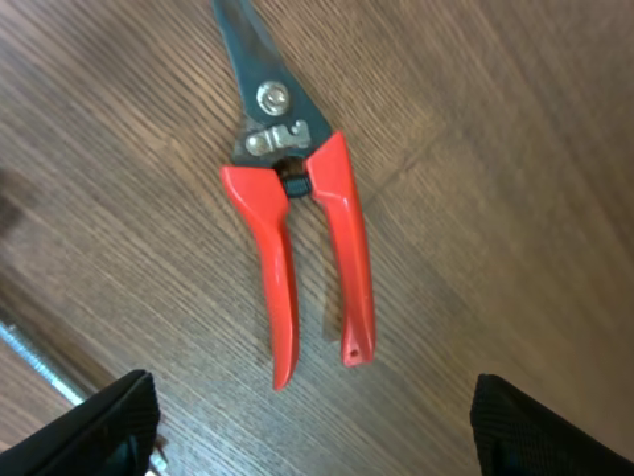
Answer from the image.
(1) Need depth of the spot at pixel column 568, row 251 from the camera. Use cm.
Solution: 23.1 cm
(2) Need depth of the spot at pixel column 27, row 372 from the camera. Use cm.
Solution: 16.4 cm
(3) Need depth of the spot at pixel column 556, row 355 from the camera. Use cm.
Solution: 24.3 cm
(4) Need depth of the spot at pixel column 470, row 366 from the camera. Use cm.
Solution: 22.6 cm
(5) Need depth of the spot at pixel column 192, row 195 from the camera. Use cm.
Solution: 16.8 cm
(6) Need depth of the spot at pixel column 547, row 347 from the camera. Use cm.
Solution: 23.9 cm
